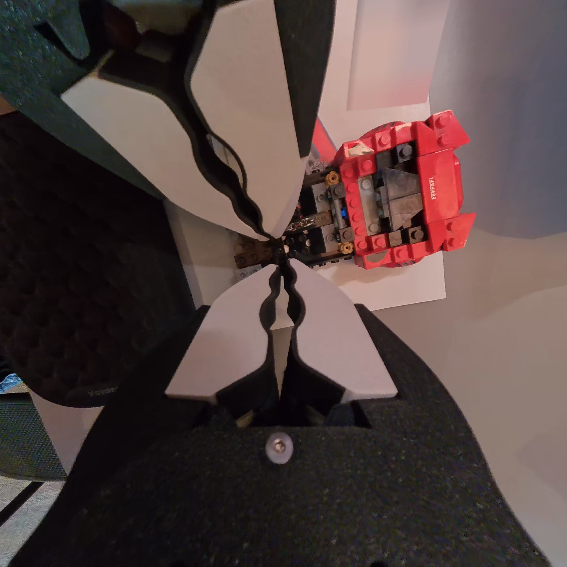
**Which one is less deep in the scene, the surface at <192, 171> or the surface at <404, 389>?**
The surface at <404, 389>

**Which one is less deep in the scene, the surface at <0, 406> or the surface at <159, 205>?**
The surface at <159, 205>

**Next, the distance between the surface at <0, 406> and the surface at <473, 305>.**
43.1cm

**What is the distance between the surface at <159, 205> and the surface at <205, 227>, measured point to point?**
3.0cm

